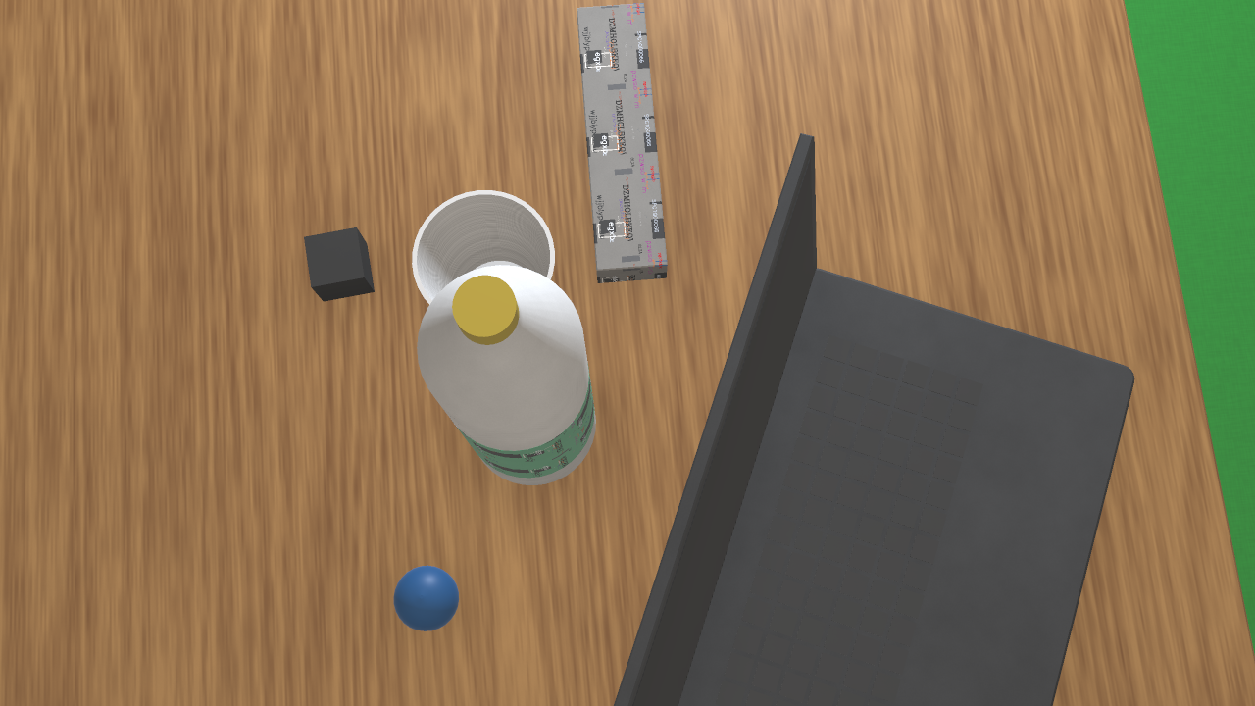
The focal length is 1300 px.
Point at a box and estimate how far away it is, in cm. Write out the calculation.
Location: (622, 144)
Endpoints: (587, 145), (655, 140)
Span in the image = sqrt((655 - 587)^2 + (145 - 140)^2) = 68 px
Real span ≈ 4.8 cm
Distance = focal length * real span / span in the image = 1300 * 4.8 / 68 = 91.8 cm
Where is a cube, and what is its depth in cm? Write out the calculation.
Location: (338, 264)
Endpoints: (332, 231), (344, 297)
Span in the image = sqrt((344 - 332)^2 + (297 - 231)^2) = 67 px
Real span ≈ 4.7 cm
Distance = focal length * real span / span in the image = 1300 * 4.7 / 67 = 91.2 cm
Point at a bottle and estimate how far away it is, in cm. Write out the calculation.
Location: (511, 372)
Endpoints: (452, 421), (580, 324)
Span in the image = sqrt((580 - 452)^2 + (421 - 324)^2) = 161 px
Real span ≈ 8.3 cm
Distance = focal length * real span / span in the image = 1300 * 8.3 / 161 = 67.0 cm
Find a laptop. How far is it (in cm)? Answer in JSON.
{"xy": [878, 500], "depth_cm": 88.6}
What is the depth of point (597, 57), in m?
0.939
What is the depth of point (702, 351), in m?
0.923
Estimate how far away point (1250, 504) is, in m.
1.592
